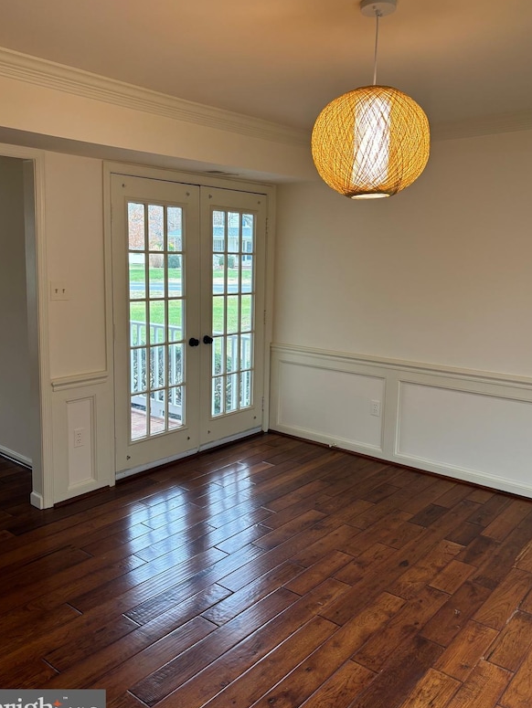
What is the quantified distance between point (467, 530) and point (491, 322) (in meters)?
1.41

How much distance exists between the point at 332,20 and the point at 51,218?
2014 mm

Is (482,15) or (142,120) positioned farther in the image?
(142,120)

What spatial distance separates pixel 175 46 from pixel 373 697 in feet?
9.21

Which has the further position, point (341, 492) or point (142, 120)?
point (341, 492)

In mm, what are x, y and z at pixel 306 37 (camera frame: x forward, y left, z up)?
(2431, -175, 1358)

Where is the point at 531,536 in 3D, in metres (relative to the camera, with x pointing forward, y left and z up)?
(3.42, -1.58, -1.09)

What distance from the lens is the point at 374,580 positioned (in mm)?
2930

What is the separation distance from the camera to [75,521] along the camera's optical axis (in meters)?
3.48

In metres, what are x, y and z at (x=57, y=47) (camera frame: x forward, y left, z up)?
(2.58, 0.95, 1.39)

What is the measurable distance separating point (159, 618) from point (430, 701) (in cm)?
118

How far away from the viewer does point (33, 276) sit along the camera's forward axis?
344 cm

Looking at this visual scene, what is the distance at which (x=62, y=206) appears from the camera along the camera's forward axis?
3.48 meters

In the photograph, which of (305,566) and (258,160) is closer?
(305,566)

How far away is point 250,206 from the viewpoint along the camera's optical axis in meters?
4.78

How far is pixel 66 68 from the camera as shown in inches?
112

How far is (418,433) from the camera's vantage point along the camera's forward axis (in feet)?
14.5

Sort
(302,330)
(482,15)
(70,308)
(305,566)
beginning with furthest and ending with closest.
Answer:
(302,330), (70,308), (305,566), (482,15)

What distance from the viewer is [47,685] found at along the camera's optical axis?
218 cm

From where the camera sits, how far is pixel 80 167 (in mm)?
3545

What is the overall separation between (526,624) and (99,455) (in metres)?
2.70

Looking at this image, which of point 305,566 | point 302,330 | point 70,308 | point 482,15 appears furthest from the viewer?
point 302,330

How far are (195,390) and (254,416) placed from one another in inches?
33.1
